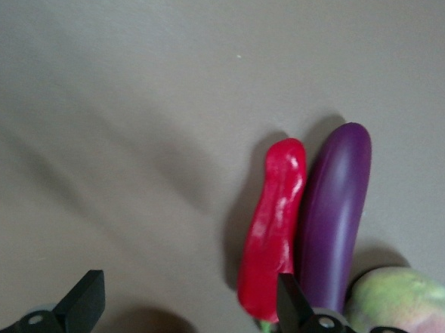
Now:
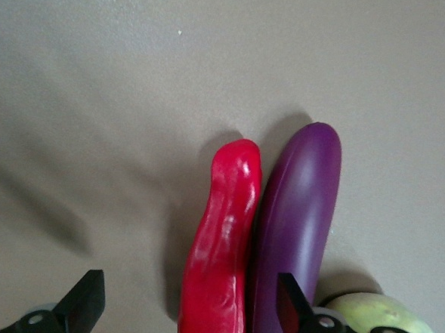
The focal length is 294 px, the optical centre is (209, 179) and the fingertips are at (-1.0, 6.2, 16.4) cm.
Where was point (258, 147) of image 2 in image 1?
[302, 145]
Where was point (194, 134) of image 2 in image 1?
[249, 135]
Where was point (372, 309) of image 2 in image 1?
[401, 278]
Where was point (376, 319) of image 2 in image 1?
[405, 286]
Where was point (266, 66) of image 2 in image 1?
[307, 79]
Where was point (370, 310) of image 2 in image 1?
[399, 279]
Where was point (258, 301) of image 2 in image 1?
[304, 269]
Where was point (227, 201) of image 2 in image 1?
[279, 188]
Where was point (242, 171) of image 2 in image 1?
[291, 164]
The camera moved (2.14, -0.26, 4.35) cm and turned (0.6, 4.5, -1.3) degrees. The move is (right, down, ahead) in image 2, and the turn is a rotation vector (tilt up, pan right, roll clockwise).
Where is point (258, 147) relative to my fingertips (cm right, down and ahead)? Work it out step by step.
Same point in image 1: (302, 145)
Lens distortion: small
Without the rotation = (302, 145) rotated by (-0.6, -4.5, 1.3) degrees = (278, 151)
Parallax in x = 278 - 258 = 20 px
Pixels from centre = 278 - 209 = 69 px
Depth = (focal length * move right - pixels from centre * move ahead) / parallax = (294 * 2.14 - 69 * 4.35) / 20 = (629.16 - 300.15) / 20 = 329.01 / 20 = 16.5 cm
Right of the camera = (x - centre x) * depth / focal length = (258 - 209) * 16.5 / 294 = 2.8 cm
Down from the camera = (y - centre y) * depth / focal length = (147 - 179) * 16.5 / 294 = -1.8 cm
From the fingertips = (right, down, depth) - fingertips = (2.8, -1.8, 16.5) - (-1.0, 6.2, 16.4) = (3.8, -8.0, 0.1) cm
Between the fingers? no
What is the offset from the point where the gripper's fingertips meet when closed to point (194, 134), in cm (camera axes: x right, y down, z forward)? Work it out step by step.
Same point in image 1: (249, 135)
Lens distortion: small
Without the rotation = (249, 135) rotated by (-0.6, -4.5, 1.3) degrees = (227, 139)
Parallax in x = 227 - 194 = 33 px
Pixels from centre = 227 - 209 = 18 px
Depth = (focal length * move right - pixels from centre * move ahead) / parallax = (294 * 2.14 - 18 * 4.35) / 33 = (629.16 - 78.3) / 33 = 550.86 / 33 = 16.7 cm
Right of the camera = (x - centre x) * depth / focal length = (194 - 209) * 16.7 / 294 = -0.9 cm
Down from the camera = (y - centre y) * depth / focal length = (134 - 179) * 16.7 / 294 = -2.6 cm
From the fingertips = (right, down, depth) - fingertips = (-0.9, -2.6, 16.7) - (-1.0, 6.2, 16.4) = (0.1, -8.8, 0.3) cm
Between the fingers? no
